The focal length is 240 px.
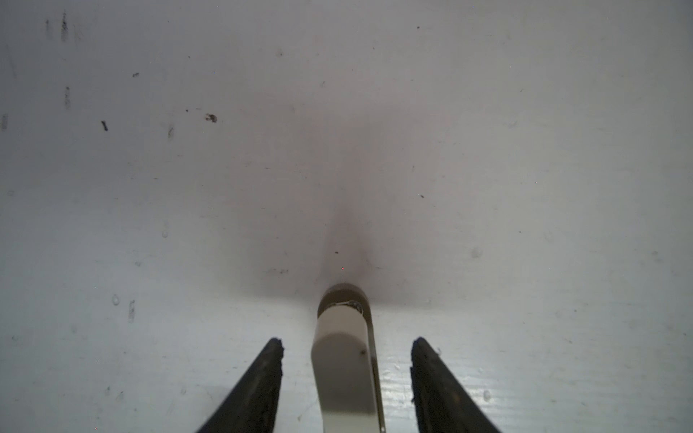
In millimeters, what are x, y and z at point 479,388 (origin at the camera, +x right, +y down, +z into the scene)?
(70, 86, 127)

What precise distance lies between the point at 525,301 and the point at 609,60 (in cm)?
12.2

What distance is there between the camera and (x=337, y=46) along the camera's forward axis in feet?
0.427

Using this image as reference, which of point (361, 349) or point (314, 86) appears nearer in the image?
point (361, 349)

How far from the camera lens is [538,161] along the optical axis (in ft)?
0.408

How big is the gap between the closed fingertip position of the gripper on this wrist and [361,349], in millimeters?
7

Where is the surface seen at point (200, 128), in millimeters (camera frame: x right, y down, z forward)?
(-79, -42, 134)

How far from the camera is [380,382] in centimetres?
13.0

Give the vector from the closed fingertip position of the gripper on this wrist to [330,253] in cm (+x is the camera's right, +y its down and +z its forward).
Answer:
(-0.7, -3.0, 3.6)

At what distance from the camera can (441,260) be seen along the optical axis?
5.00 inches

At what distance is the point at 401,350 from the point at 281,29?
17.3 centimetres

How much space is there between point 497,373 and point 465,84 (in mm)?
141

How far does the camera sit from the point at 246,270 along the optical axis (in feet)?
0.435

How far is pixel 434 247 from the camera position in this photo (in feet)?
0.418

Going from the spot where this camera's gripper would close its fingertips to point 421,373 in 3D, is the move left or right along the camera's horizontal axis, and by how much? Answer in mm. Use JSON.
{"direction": "right", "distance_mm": 28}

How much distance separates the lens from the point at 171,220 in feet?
0.440

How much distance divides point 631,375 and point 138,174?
27.6 centimetres

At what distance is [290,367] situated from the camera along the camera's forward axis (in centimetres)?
13.2

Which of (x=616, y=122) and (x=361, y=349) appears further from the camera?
(x=616, y=122)

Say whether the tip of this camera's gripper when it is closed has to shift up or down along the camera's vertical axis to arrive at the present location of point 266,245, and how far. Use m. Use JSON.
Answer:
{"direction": "up", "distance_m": 0.034}

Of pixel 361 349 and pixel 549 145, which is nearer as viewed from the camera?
pixel 361 349

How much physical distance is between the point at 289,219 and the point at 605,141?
16.6 centimetres

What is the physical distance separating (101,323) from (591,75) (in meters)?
0.289

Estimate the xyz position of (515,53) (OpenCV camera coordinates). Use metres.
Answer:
(0.088, -0.076, 0.125)

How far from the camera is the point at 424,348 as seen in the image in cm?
9.0
